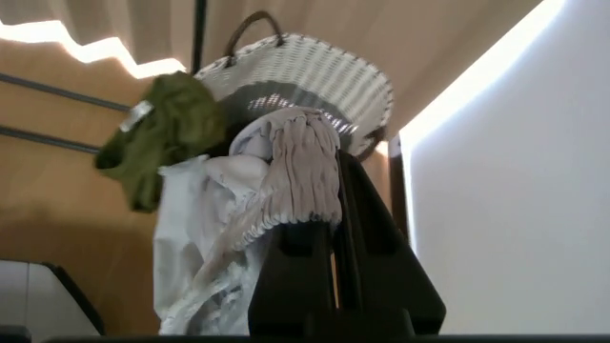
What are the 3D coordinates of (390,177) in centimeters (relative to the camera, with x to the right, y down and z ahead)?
(31.0, 2.3, 112.4)

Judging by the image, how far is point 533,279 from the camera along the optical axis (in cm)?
62.5

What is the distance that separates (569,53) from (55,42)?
1.296 metres

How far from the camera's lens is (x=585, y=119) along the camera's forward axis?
0.602m

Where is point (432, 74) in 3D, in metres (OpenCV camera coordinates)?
(0.381, -0.289, 0.924)

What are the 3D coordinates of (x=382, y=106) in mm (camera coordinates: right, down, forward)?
(172, -144, 683)

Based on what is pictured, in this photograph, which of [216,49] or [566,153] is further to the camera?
[216,49]

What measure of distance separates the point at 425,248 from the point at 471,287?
185mm

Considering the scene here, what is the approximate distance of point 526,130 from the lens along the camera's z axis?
0.690 metres

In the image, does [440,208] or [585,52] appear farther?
[440,208]

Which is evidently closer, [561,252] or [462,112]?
[561,252]

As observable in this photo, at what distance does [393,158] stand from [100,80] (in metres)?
0.967

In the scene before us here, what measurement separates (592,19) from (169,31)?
1.045 m

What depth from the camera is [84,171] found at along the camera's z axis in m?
0.769

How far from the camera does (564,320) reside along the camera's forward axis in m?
0.566

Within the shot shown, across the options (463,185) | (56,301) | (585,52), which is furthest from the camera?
(463,185)

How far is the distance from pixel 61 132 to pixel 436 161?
40.95 inches

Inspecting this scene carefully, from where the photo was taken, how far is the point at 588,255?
549 mm

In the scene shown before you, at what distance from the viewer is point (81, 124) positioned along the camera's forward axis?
815 mm

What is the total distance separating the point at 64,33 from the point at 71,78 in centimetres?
15.6

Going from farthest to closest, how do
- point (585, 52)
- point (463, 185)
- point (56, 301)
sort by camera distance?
point (463, 185) > point (585, 52) > point (56, 301)

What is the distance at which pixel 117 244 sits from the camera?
73.7 cm

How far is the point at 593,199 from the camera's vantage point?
21.99 inches
